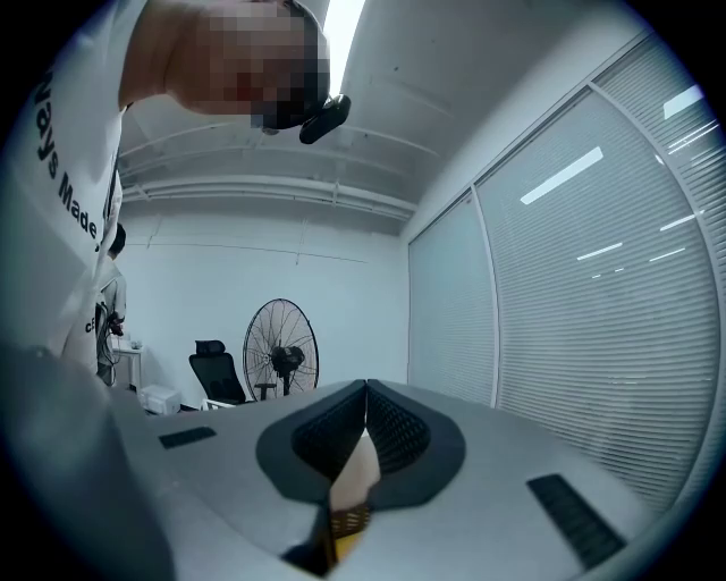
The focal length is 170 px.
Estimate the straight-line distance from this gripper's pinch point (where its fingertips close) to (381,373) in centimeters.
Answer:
209.4

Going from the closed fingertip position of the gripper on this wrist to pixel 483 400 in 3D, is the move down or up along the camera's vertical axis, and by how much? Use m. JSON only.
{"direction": "down", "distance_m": 0.663}

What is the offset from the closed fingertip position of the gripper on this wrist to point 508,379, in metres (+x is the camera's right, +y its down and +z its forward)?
(0.831, 0.458, 0.632)

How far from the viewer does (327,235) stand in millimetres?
2337

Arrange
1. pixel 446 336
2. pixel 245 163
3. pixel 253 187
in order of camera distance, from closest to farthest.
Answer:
pixel 446 336 < pixel 253 187 < pixel 245 163

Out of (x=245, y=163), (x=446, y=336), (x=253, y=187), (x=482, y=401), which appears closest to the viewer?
(x=482, y=401)

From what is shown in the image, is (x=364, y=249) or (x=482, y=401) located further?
(x=364, y=249)

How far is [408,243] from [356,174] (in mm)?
1488

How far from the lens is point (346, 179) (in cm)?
241.9

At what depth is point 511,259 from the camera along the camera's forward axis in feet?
2.780

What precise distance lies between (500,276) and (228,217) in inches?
129.13

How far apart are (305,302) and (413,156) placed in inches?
103.31

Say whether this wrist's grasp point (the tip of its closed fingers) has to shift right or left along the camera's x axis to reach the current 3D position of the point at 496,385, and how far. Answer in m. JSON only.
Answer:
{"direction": "right", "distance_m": 0.801}

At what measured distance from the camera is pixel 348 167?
2403 mm

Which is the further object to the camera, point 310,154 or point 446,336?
point 310,154

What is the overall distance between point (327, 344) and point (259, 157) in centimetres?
307.5

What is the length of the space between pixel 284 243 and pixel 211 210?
4.790ft

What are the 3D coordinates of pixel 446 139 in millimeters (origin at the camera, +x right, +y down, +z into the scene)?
(935, -1721, 1463)

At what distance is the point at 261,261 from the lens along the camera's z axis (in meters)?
2.033

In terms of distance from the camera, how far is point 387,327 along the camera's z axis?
2.133 meters

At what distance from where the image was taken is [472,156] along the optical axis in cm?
112.7

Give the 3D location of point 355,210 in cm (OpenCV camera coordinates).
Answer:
(-13.7, -126.6, 257.9)

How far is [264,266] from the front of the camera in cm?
202.8

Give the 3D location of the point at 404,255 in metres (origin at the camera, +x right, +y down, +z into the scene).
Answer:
(0.561, -0.476, 2.330)

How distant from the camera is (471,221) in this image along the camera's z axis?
120.4 centimetres

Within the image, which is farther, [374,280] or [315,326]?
[374,280]

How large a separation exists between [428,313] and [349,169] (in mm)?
2486
